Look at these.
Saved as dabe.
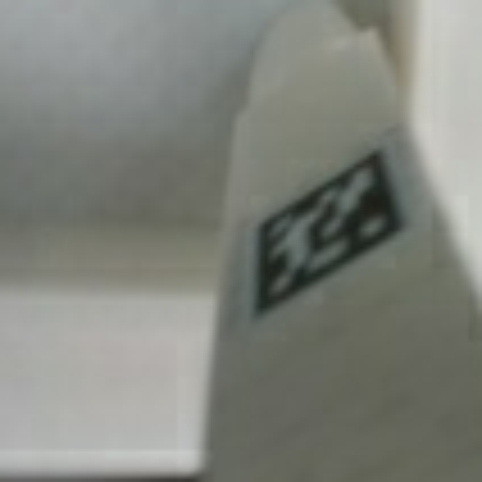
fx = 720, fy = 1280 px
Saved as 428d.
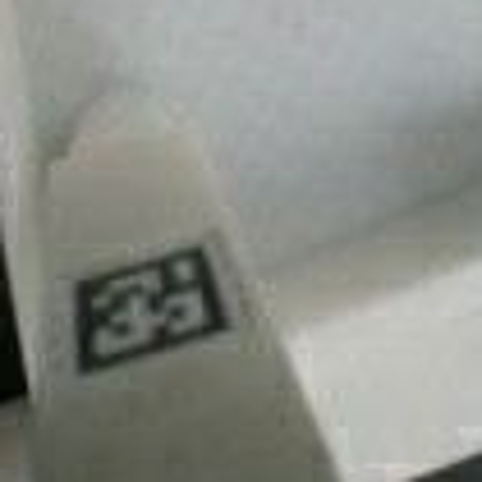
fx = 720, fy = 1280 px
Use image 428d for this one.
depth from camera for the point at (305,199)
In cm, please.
About 18.8 centimetres

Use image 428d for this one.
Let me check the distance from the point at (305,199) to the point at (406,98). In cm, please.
About 2.9 centimetres

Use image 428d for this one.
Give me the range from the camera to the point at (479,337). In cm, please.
About 17.4 centimetres

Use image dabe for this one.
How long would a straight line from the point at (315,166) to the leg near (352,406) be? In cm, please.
About 4.7 centimetres

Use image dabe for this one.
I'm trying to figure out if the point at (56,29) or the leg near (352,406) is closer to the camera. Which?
The leg near (352,406)

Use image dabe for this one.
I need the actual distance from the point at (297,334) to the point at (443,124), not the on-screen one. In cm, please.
About 8.3 centimetres

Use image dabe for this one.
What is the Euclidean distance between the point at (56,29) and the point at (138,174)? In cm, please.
About 2.7 centimetres

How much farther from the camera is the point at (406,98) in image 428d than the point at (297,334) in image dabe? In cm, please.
9.6 centimetres

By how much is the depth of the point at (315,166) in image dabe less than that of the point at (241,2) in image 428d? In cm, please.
5.5 centimetres

